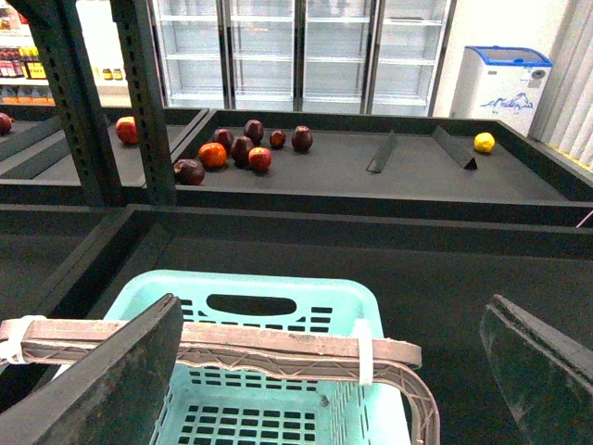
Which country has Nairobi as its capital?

Kenya

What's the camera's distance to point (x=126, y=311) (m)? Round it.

0.41 m

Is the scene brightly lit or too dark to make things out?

Brightly lit

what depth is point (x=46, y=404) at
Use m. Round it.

0.06 m

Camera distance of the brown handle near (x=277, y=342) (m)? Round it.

0.22 m

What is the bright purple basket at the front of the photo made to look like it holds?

The basket is mint green, not purple, and looks empty.

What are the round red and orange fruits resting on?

The fruits are resting on a dark display shelf.

